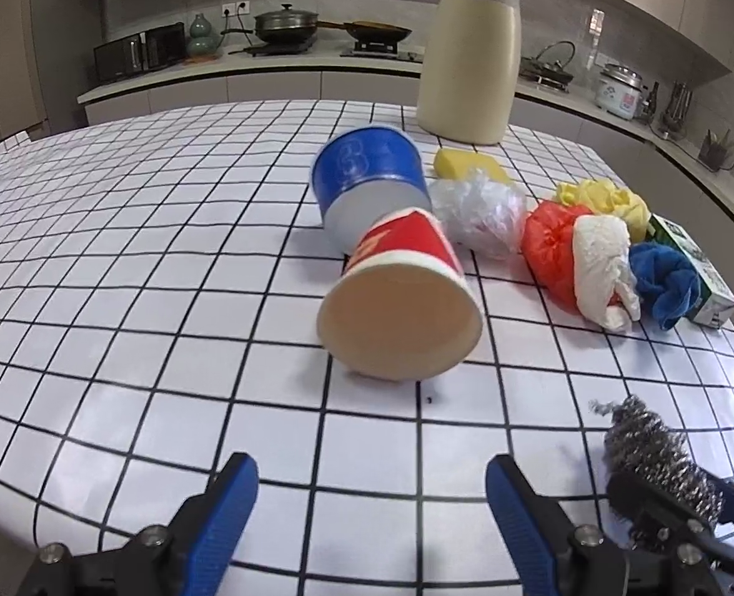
<question>Am I right that pixel (x=245, y=215) is closer to the camera than the red paper cup at (x=404, y=309), or not? Return a boolean.</question>
<answer>false</answer>
<question>Where along the depth axis is the steel wool scrubber at (x=657, y=465), counting from the camera? [mm] A rough figure will do.</question>
<answer>111 millimeters</answer>
<question>Camera distance of pixel (x=483, y=271)? [mm] A rough figure will do.</question>
<answer>260 millimeters</answer>
<question>Measure the straight-line distance from the red paper cup at (x=404, y=309) to the blue tub at (x=370, y=175). [mm] A rough figure will do.</question>
<answer>92 millimeters</answer>
<question>The blue tub at (x=370, y=175) is how far from the camera? [mm] A rough figure will do.</question>
<answer>210 millimeters</answer>
<question>Looking at this photo, what's the depth of pixel (x=458, y=347)? [mm] A rough figure will do.</question>
<answer>167 millimeters</answer>
<question>Which is farther out, pixel (x=640, y=167) or the checked table at (x=98, y=284)?</question>
<answer>pixel (x=640, y=167)</answer>
